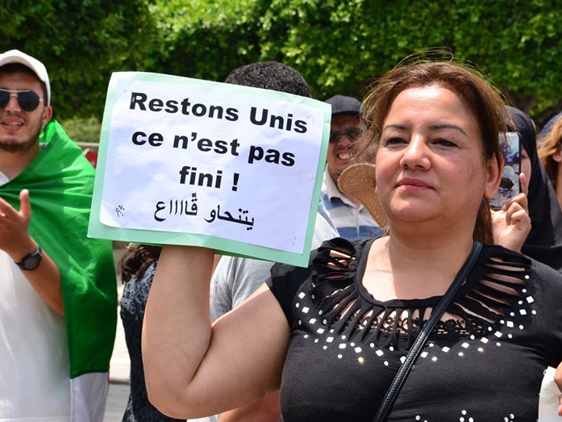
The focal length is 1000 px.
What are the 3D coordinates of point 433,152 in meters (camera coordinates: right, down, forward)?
(0.31, -0.12, 2.05)

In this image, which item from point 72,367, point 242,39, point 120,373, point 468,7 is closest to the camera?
point 72,367

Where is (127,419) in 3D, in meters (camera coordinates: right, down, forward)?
(-0.55, 0.74, 3.60)

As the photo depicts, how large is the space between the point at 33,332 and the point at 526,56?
15.5 m

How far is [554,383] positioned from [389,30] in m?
16.9

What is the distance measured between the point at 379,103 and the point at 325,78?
1672cm

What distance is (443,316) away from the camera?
6.49ft

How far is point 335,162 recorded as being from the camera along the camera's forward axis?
4709mm

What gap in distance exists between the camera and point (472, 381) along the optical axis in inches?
73.8

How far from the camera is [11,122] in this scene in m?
4.30

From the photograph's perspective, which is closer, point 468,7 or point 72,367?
point 72,367

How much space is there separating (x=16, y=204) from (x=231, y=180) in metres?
2.60

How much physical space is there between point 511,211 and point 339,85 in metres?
16.5

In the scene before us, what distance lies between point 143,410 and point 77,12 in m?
7.41

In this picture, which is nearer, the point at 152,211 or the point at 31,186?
the point at 152,211

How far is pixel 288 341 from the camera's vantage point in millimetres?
2083

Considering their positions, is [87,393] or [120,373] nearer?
[87,393]

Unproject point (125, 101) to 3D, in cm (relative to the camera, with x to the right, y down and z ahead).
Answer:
(-31, -22, 203)

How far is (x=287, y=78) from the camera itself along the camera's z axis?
9.32 feet

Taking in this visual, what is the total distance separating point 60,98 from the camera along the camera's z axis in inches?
618

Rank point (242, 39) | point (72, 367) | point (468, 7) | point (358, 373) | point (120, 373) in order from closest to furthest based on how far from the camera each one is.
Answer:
point (358, 373) < point (72, 367) < point (120, 373) < point (468, 7) < point (242, 39)

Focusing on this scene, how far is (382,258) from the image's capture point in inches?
84.4

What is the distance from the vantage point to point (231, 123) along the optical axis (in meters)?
2.02
